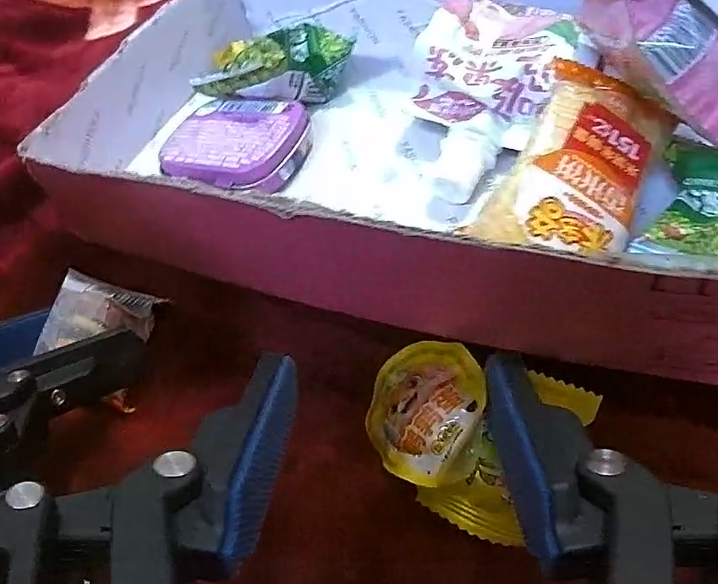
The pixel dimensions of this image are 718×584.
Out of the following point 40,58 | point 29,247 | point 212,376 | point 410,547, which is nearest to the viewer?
point 410,547

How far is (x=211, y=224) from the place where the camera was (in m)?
0.137

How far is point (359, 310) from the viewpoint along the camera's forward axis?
14.5 cm

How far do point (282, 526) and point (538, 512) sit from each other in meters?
0.074

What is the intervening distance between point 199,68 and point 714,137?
23.7cm

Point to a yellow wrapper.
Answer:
[477,509]

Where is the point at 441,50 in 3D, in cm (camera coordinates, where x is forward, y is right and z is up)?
(17.7, 3.0, 8.9)

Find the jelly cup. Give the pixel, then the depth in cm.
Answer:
(429,422), 11.5 cm

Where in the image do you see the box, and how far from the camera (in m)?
[477, 272], 0.110 m

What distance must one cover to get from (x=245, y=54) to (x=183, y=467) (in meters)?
0.176

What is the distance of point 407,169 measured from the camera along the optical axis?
184 mm

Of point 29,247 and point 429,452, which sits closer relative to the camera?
point 429,452

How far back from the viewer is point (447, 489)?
0.377 feet

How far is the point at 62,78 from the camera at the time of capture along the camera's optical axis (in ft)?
0.864

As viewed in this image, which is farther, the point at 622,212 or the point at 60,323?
the point at 60,323

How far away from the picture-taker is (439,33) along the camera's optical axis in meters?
0.180

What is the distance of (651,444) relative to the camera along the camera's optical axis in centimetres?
11.5

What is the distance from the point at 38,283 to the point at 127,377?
0.074 meters

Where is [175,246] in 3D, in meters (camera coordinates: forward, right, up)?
(0.158, -0.058, 0.013)

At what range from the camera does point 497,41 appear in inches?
6.90
